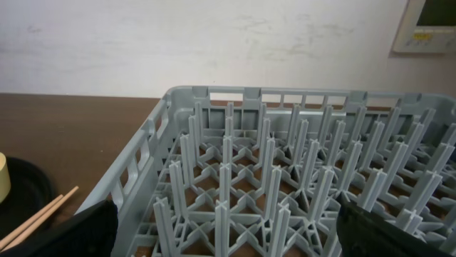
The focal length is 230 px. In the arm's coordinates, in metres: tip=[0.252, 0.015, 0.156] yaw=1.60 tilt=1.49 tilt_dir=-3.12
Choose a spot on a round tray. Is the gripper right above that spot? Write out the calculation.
Round tray: pixel (30, 195)
Spot straight below the gripper: below the picture
Error right in the picture ≈ -0.270 m
Error up in the picture ≈ 0.163 m
Picture right, in the arm's axes = (cos(yaw), sin(yaw)) = (cos(1.60), sin(1.60)) = (-0.029, 1.000)
Picture up, in the arm's axes = (-sin(yaw), cos(yaw)) = (-1.000, -0.029)
Move = error right * picture right + error up * picture up = -0.270 * (-0.029, 1.000) + 0.163 * (-1.000, -0.029) = (-0.155, -0.275) m
New position = tip + move = (0.252, 0.015) + (-0.155, -0.275) = (0.097, -0.260) m
Distance to move = sqrt((-0.155)^2 + (-0.275)^2) = 0.316 m
Lined up (within 0.02 m)? 0.316 >= 0.02, so no
